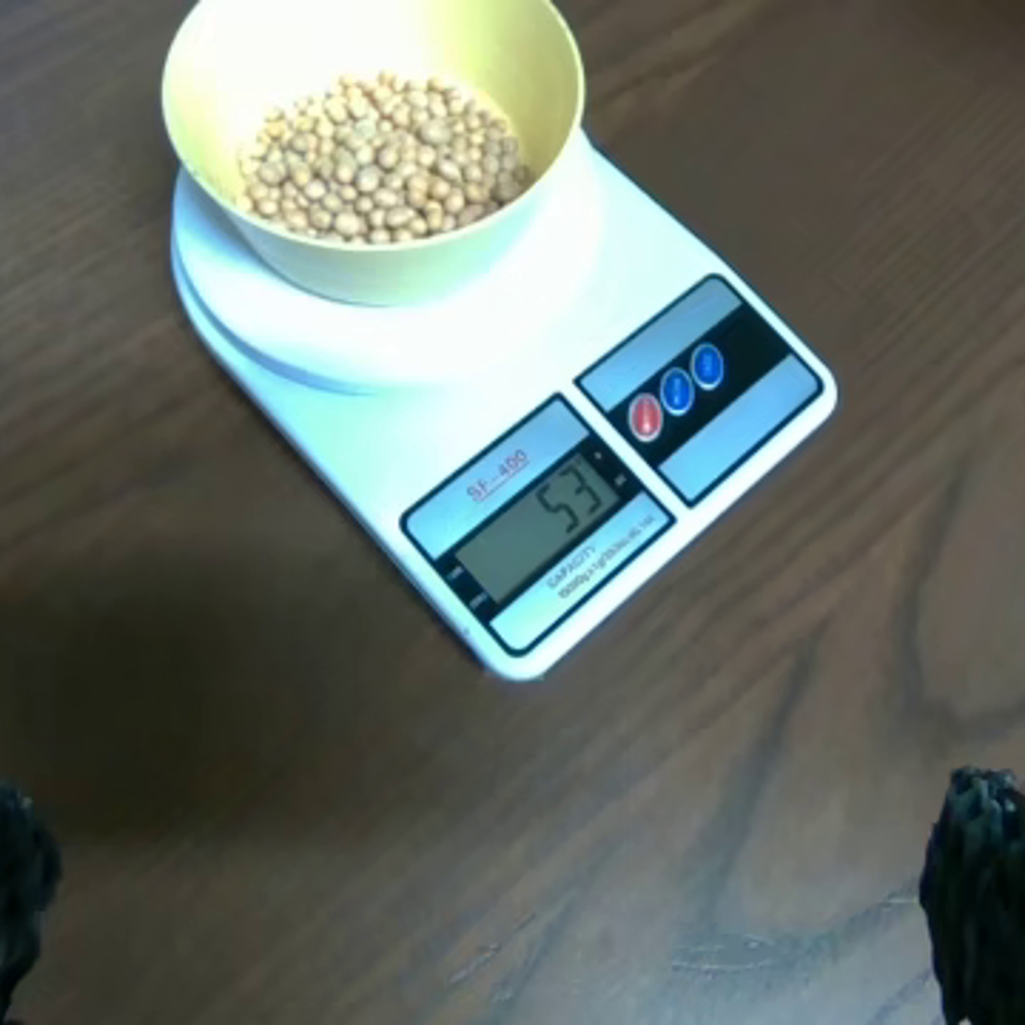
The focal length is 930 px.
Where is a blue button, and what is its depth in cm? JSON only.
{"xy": [707, 360], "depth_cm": 30.1}
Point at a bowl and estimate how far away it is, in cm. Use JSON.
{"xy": [266, 52], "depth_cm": 28.5}
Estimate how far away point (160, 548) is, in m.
0.289
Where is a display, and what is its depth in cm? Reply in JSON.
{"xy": [568, 502], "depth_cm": 28.2}
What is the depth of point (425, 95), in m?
0.303
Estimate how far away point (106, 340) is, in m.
0.318
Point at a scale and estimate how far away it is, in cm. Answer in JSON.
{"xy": [542, 417], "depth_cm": 28.9}
